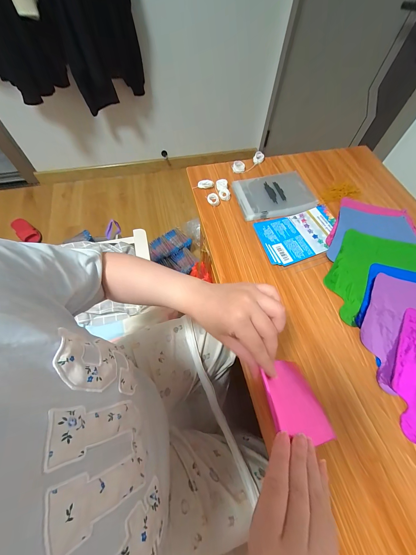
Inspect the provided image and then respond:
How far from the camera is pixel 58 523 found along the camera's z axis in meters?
0.158

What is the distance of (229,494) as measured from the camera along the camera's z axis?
0.427m

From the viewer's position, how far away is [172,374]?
1.744 feet

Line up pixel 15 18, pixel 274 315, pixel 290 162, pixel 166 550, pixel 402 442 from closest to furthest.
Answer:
pixel 274 315, pixel 402 442, pixel 166 550, pixel 290 162, pixel 15 18

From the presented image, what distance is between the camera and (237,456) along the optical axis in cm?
47.4

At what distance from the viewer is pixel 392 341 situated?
0.378 meters

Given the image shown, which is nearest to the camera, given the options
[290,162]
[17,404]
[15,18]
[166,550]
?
[17,404]

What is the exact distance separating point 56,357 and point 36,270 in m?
0.110

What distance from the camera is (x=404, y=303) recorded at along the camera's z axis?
16.40 inches

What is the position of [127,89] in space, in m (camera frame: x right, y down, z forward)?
(-0.443, -1.043, 1.273)

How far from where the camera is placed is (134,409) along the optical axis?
28.1 centimetres

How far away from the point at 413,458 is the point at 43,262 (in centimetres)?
57.1

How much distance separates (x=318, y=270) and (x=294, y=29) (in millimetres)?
1648

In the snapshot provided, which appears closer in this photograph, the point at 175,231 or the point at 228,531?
the point at 228,531

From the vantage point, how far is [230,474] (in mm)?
447

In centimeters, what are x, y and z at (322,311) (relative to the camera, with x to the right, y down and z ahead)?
(21.9, 6.7, 40.9)

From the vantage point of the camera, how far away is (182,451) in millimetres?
462

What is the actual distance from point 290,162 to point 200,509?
86.7 cm

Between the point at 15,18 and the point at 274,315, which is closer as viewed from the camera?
the point at 274,315

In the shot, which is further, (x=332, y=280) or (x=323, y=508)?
(x=332, y=280)

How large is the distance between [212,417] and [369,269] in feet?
1.831

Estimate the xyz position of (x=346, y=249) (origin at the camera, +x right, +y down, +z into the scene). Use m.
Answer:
(0.301, -0.060, 0.469)

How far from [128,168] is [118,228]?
0.883 m
